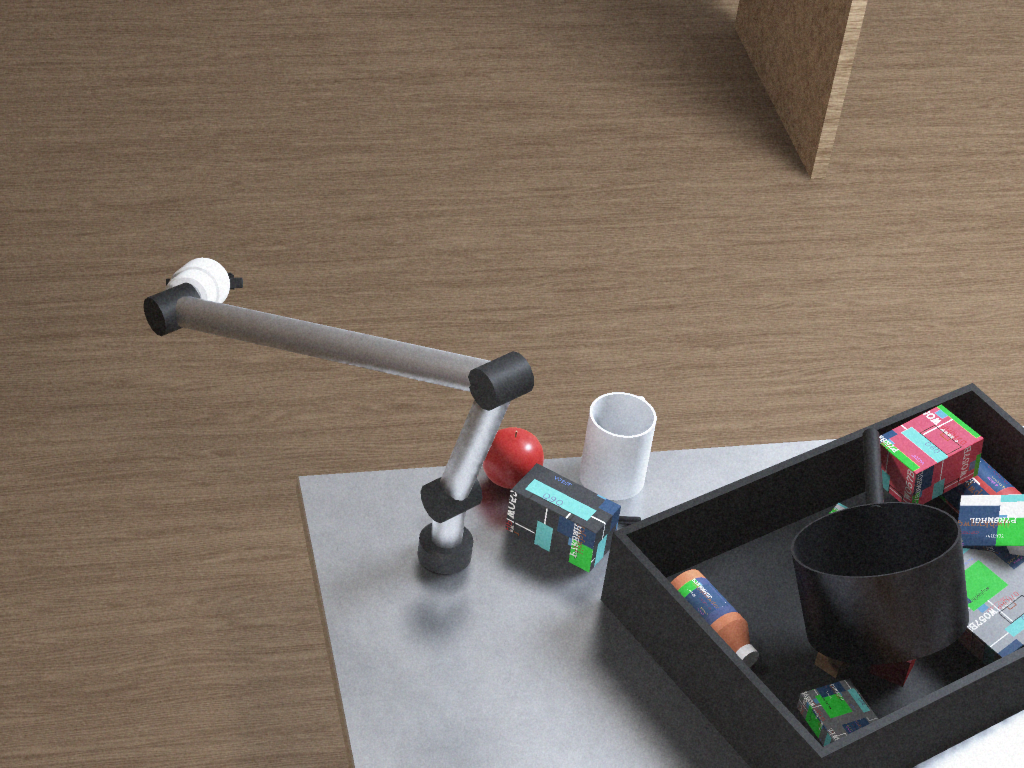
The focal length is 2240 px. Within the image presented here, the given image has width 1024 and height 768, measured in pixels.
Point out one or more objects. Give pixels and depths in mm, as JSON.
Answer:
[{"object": "box", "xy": [835, 710], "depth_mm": 2667}]

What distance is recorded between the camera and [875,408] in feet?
13.557

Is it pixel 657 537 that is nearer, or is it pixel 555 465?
pixel 657 537

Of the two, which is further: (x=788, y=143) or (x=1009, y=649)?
(x=788, y=143)

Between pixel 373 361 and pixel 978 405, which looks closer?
pixel 373 361

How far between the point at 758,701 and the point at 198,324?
0.830 metres

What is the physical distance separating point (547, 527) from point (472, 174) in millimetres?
1827

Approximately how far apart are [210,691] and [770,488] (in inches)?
41.69

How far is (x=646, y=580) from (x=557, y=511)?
0.576ft

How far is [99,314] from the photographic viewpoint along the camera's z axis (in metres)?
4.109

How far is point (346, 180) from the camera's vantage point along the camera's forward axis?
4.496 m

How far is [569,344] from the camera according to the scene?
164.61 inches

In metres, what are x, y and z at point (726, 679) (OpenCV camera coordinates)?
(0.250, 0.344, 2.611)

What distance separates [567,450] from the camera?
155.95 inches

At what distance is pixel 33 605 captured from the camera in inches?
140.18

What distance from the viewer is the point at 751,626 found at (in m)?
2.794

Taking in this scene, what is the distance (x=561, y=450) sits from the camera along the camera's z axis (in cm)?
396.0

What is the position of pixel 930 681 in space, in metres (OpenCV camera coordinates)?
(0.514, 0.366, 2.755)
